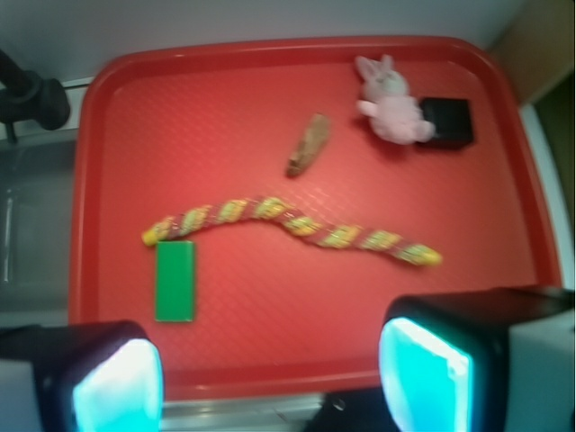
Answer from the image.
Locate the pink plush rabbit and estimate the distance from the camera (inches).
(x=391, y=106), 9 inches
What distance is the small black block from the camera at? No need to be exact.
10 inches.
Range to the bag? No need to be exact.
No bag in view.
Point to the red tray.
(x=235, y=109)
